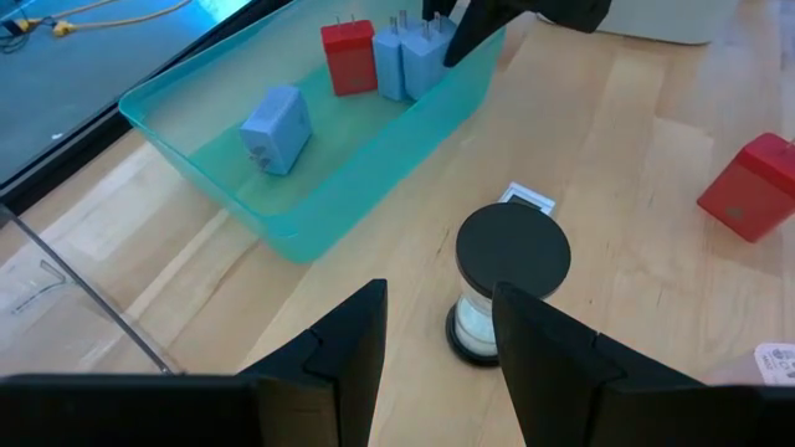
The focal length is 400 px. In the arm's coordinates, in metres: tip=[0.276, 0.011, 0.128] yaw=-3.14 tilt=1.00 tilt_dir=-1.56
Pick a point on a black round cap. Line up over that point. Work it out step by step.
Black round cap: pixel (512, 242)
Spot straight below the gripper: (422, 417)
Offset right in the image: about 0.035 m
Offset up in the image: about 0.044 m
Image right, in the arm's axes = (cos(yaw), sin(yaw)) = (cos(-3.14), sin(-3.14)) = (-1.000, -0.002)
Image up, in the arm's axes = (-sin(yaw), cos(yaw)) = (0.002, -1.000)
Move = offset right * image right + offset up * image up = 0.035 * (-1.000, -0.002) + 0.044 * (0.002, -1.000) = (-0.035, -0.044) m
Goal = tip + move = (0.276, 0.011) + (-0.035, -0.044) = (0.241, -0.033) m
Length of the move = sqrt((-0.035)^2 + (-0.044)^2) = 0.056 m
Lined up to begin with (within 0.02 m)? 0.056 >= 0.02, so no
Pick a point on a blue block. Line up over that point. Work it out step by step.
Blue block: pixel (277, 128)
Spot straight below the gripper: (422, 417)
Offset right in the image: about -0.104 m
Offset up in the image: about 0.190 m
Image right, in the arm's axes = (cos(yaw), sin(yaw)) = (cos(-3.14), sin(-3.14)) = (-1.000, -0.002)
Image up, in the arm's axes = (-sin(yaw), cos(yaw)) = (0.002, -1.000)
Move = offset right * image right + offset up * image up = -0.104 * (-1.000, -0.002) + 0.190 * (0.002, -1.000) = (0.104, -0.190) m
Goal = tip + move = (0.276, 0.011) + (0.104, -0.190) = (0.380, -0.179) m
Length of the move = sqrt(0.104^2 + (-0.190)^2) = 0.217 m
Lined up to begin with (within 0.02 m)? 0.217 >= 0.02, so no
